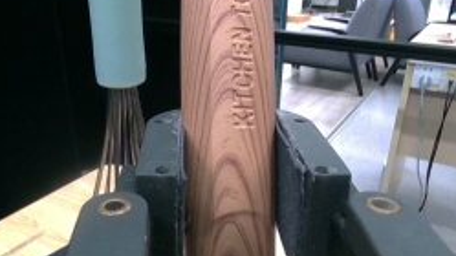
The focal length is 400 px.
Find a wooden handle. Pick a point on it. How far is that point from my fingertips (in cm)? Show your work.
Where the fingertips would meet: at (235, 156), depth ≈ 11.2 cm
Wooden handle: at (228, 61), depth ≈ 9.2 cm
Forward = object depth - fingertip depth = 9.2 - 11.2 = -2.0 cm
Right of the fingertips ≈ -0.3 cm
Down from the fingertips ≈ -2.3 cm
Straight-line distance = sqrt(forward^2 + right^2 + down^2) = sqrt((-2.0)^2 + (-0.3)^2 + (-2.3)^2) = 3.1 cm
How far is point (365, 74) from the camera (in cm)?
365.3
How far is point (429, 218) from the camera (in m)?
1.69
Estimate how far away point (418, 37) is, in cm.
142.7
